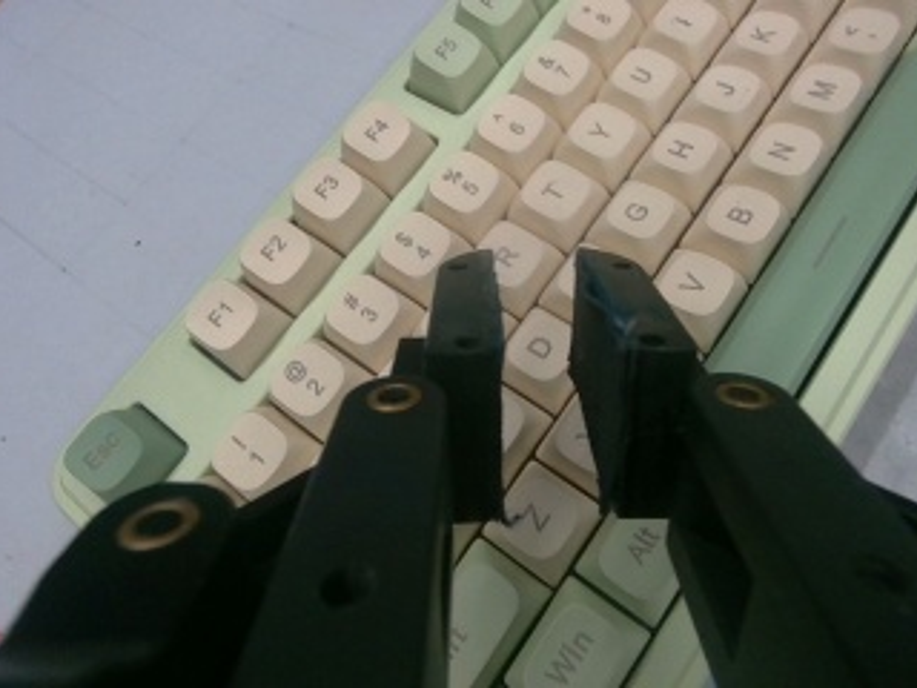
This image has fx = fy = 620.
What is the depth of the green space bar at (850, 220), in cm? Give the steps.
True span ≈ 1.7 cm
Edge pixels: (811, 195), (884, 241)
Span in pixels = √((884 − 811)² + (241 − 195)²) = 86 px
Distance = focal length × true span / span in pixels = 620 × 1.7 / 86 = 12.3 cm
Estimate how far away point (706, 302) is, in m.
0.125
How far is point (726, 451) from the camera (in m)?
0.069
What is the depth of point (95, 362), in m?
0.191
